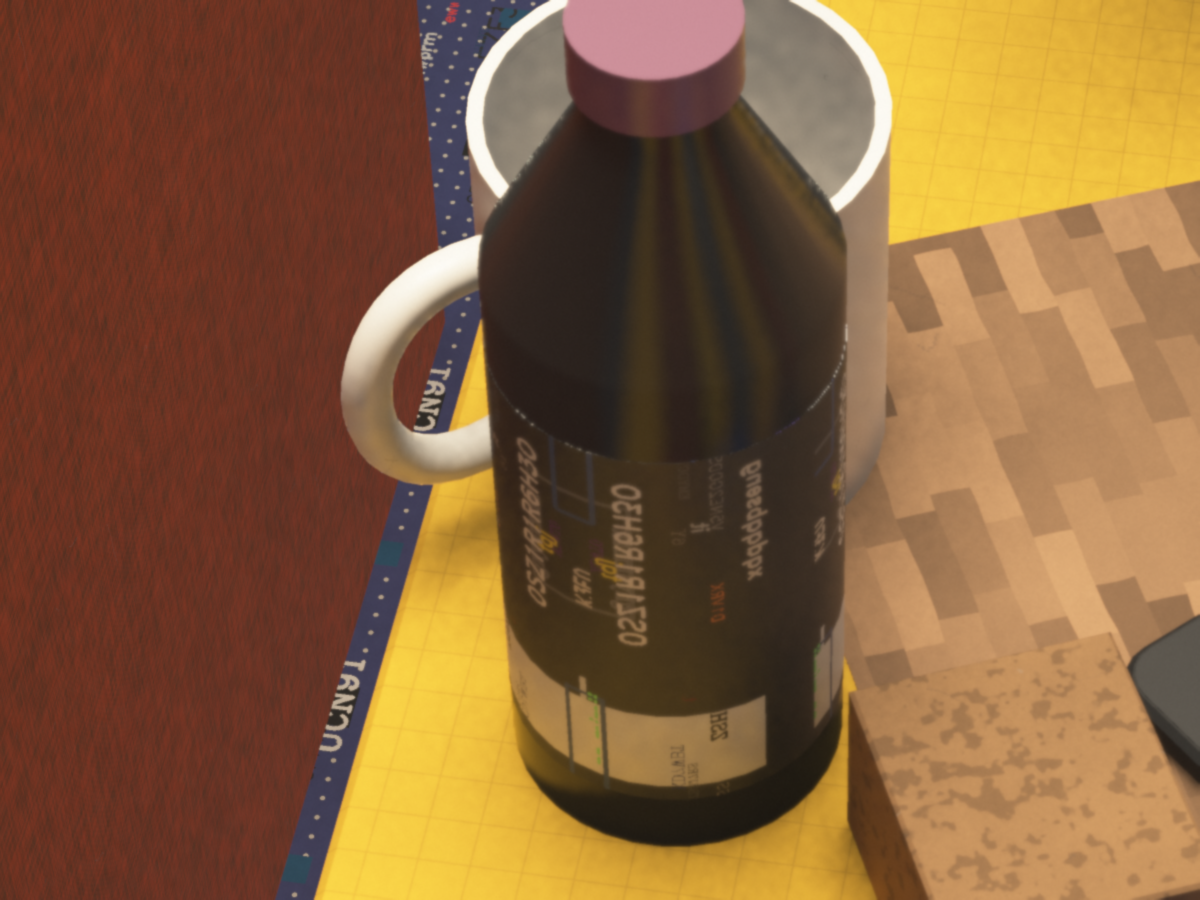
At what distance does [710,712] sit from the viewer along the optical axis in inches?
31.94

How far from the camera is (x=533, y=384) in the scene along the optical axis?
758 millimetres

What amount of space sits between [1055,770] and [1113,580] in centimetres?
9.1

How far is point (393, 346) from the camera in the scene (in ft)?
2.758

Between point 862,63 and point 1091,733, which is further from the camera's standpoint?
point 862,63

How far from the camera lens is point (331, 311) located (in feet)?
6.375

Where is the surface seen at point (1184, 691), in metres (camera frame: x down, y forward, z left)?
(0.047, 0.851, -0.113)

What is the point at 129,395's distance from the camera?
63.79 inches

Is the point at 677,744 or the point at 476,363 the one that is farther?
the point at 476,363

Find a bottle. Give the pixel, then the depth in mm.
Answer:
[668,438], 754 mm

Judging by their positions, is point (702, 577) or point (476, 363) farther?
point (476, 363)

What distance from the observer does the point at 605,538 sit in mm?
777

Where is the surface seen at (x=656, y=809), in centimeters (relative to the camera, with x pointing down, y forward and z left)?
(6.8, 83.3, -1.1)

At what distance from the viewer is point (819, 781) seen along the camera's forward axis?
33.47 inches

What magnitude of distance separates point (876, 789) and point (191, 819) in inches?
39.99

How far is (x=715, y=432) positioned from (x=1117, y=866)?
10.9 cm

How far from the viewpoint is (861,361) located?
87.1 cm

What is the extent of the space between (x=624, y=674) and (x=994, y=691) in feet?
0.225
